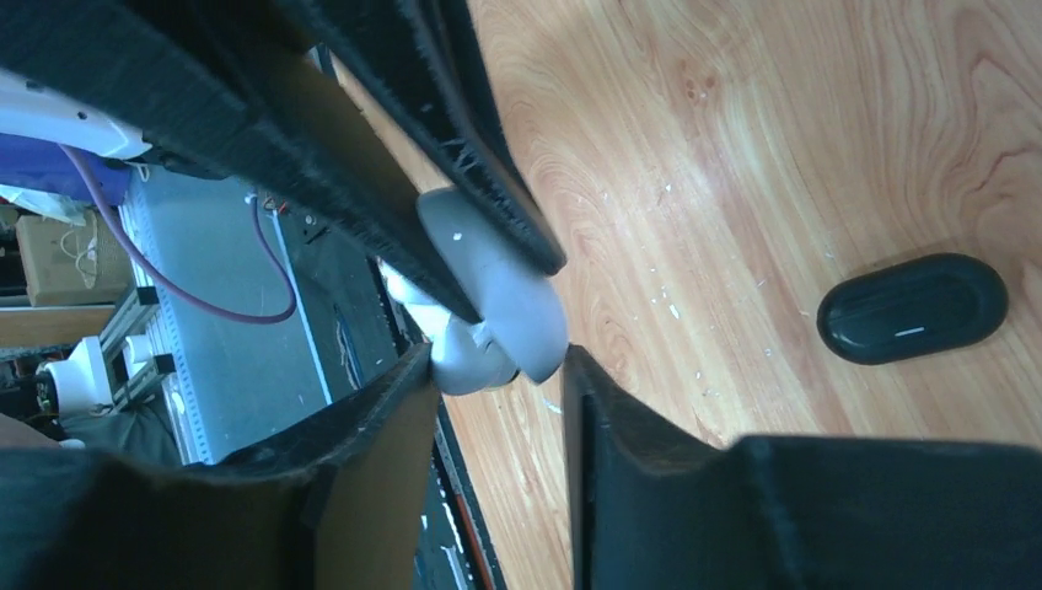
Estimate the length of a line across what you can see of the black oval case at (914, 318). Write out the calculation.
Physical size ≈ 3.8 cm
Endpoints: (902, 263), (922, 354)
Size in pixels = sqrt((922 - 902)^2 + (354 - 263)^2) = 93 px
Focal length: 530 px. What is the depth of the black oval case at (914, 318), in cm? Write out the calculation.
Depth = focal length * physical size / size in pixels = 530 * 3.8 / 93 = 21.7 cm
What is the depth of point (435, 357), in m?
0.131
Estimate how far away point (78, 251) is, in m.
3.031
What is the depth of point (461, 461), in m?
0.430
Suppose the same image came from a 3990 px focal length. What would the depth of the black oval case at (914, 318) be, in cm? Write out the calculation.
Depth = focal length * physical size / size in pixels = 3990 * 3.8 / 93 = 163.0 cm
